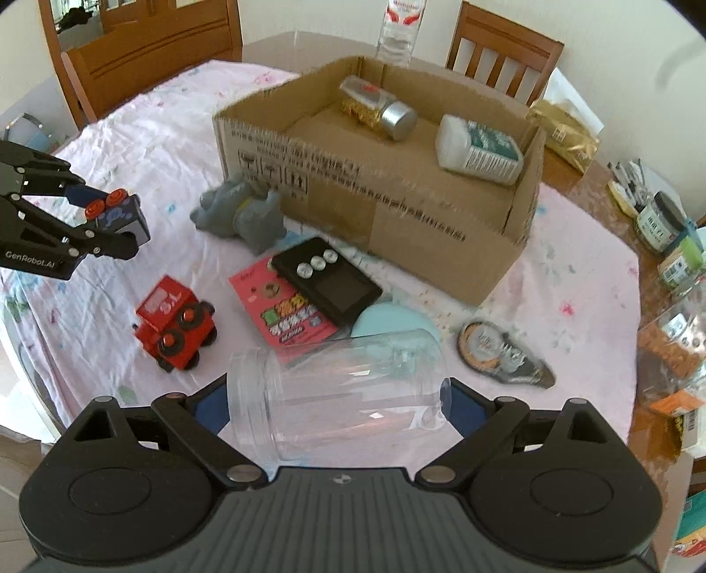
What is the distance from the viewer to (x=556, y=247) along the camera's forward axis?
0.29 m

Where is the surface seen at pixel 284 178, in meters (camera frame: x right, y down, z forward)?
(-0.044, -0.094, 0.235)

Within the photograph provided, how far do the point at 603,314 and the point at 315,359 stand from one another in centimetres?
30.7

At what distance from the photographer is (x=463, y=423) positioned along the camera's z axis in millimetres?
110

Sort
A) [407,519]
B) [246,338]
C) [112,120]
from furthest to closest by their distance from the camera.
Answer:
1. [112,120]
2. [246,338]
3. [407,519]

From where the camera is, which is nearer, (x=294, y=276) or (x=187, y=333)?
(x=187, y=333)

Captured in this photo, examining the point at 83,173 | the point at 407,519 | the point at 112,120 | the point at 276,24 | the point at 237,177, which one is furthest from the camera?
the point at 276,24

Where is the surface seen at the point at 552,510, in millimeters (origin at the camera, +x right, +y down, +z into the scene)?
(37, 36, 40)

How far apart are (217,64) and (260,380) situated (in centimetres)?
59.5

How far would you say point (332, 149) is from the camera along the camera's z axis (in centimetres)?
30.0

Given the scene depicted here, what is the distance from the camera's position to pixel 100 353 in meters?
0.19

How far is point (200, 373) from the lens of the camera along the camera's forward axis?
199 mm

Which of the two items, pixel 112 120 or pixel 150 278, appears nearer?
pixel 150 278

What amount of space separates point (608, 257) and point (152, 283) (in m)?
0.48

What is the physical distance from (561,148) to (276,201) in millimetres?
460

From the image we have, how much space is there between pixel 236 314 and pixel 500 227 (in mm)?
235

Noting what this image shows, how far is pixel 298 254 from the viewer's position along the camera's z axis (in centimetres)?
22.9

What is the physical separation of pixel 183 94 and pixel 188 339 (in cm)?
41.5

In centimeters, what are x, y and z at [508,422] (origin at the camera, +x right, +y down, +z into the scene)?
(4.4, 3.1, 7.4)

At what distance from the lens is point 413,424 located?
0.374 ft

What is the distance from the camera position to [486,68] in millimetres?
886

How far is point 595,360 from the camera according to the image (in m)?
0.23
